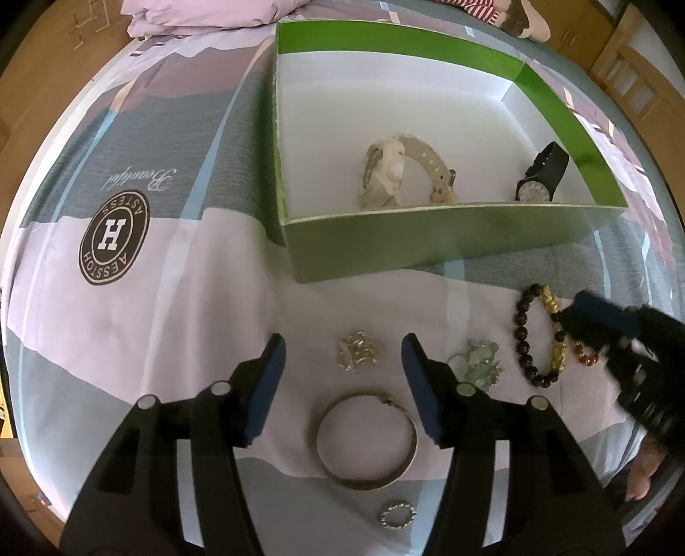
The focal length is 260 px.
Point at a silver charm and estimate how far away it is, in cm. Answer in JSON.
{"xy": [358, 351], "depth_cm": 14.1}
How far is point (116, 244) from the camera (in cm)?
14.5
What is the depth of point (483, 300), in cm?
15.6
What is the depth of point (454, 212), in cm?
9.3
